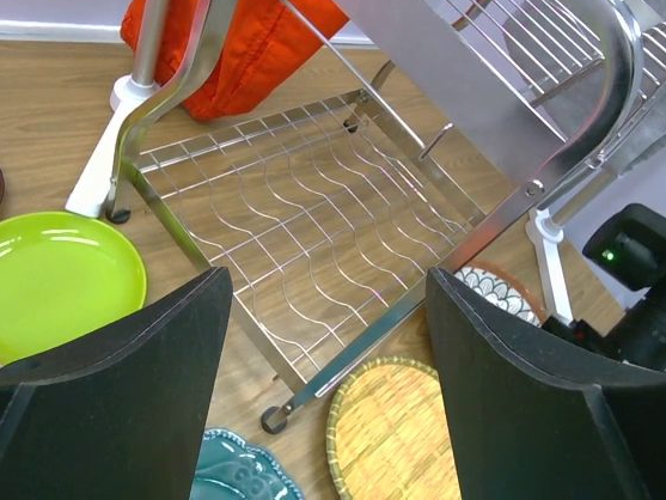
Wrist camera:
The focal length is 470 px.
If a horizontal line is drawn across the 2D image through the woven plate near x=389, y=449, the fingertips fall above it.
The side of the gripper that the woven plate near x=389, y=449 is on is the right.
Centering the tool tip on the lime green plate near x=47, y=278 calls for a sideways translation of 0.263m to the left.
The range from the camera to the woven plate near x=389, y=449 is 0.458m.
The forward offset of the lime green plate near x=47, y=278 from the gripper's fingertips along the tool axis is 0.146m.
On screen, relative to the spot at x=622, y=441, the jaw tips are higher.
